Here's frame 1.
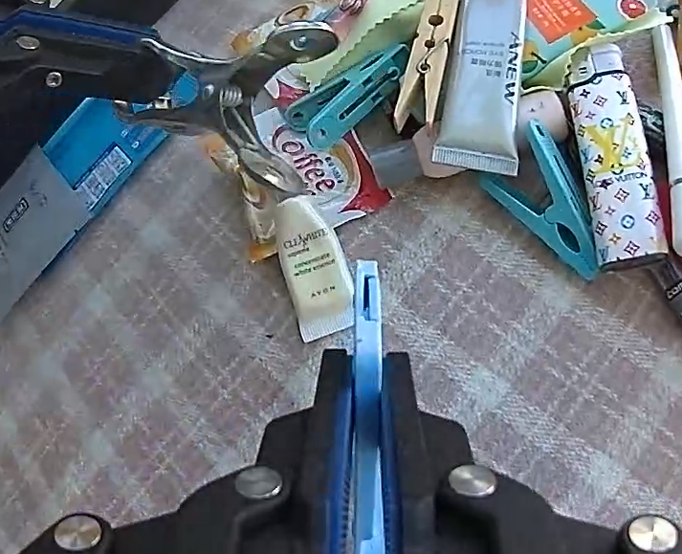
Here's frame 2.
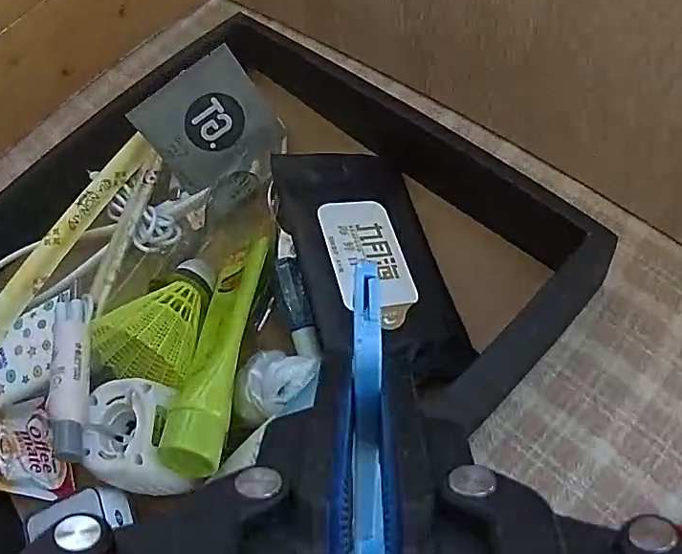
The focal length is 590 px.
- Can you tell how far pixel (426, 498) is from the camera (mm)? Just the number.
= 78
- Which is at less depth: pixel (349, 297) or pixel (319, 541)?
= pixel (319, 541)
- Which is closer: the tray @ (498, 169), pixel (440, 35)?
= tray @ (498, 169)
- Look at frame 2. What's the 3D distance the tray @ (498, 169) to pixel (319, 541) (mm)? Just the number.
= 251
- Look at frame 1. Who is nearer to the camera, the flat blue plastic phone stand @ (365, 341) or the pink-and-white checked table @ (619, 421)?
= flat blue plastic phone stand
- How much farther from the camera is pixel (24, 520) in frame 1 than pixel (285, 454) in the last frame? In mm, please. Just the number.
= 127
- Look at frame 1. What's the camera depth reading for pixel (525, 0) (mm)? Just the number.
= 192
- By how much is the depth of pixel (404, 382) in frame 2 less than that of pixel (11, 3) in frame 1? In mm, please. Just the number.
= 49
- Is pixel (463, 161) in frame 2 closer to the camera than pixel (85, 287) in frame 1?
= no
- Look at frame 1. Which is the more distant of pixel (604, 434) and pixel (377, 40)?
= pixel (377, 40)
